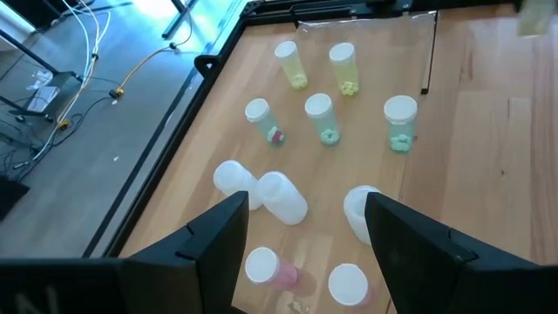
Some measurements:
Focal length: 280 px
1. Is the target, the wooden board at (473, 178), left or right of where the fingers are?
Right.
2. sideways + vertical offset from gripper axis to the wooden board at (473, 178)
Right by 254 mm / down by 100 mm.
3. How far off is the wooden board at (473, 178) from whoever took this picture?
385 mm.
